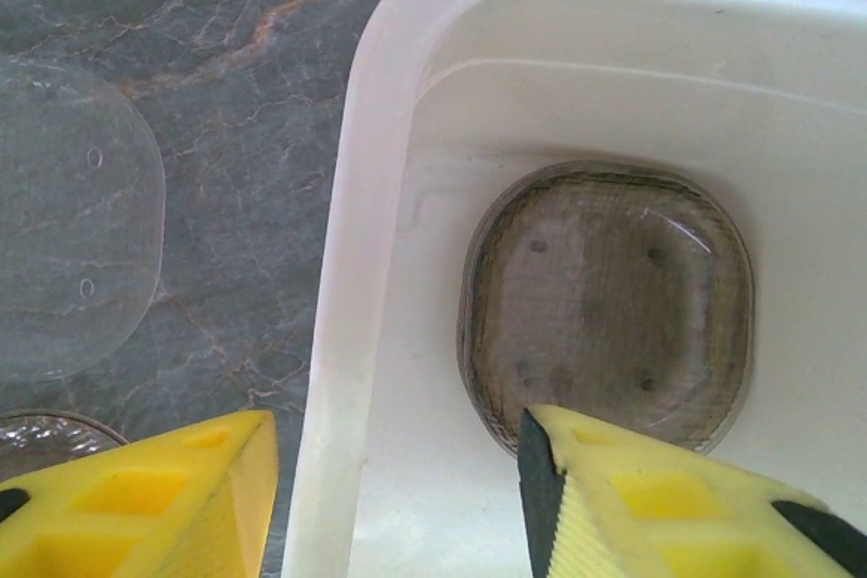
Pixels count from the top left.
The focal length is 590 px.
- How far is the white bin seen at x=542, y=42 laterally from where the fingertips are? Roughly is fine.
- right by 4 centimeters
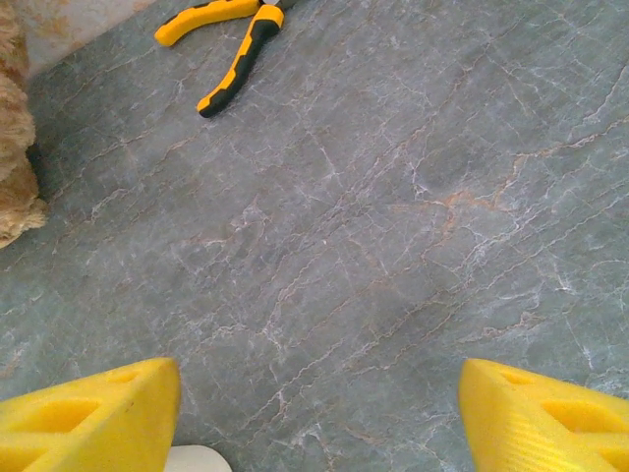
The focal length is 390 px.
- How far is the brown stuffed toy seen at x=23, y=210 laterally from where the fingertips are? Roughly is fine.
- left by 24 centimeters
